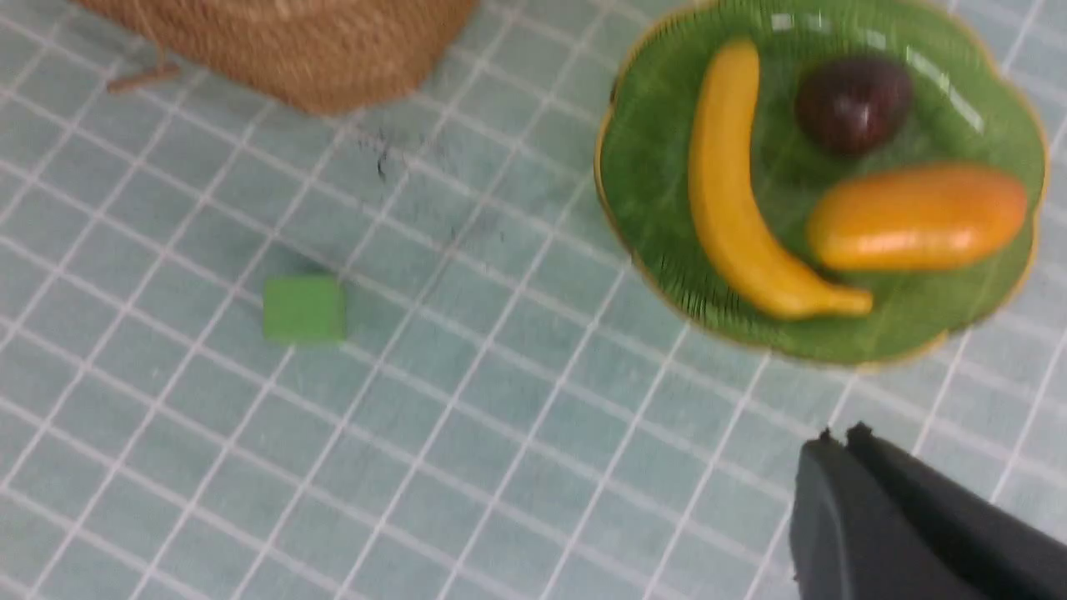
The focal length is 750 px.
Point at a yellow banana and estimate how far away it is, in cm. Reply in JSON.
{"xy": [768, 276], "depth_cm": 40.2}
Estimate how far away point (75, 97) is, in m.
0.476
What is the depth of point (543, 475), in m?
0.422
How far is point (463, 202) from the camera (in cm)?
46.0
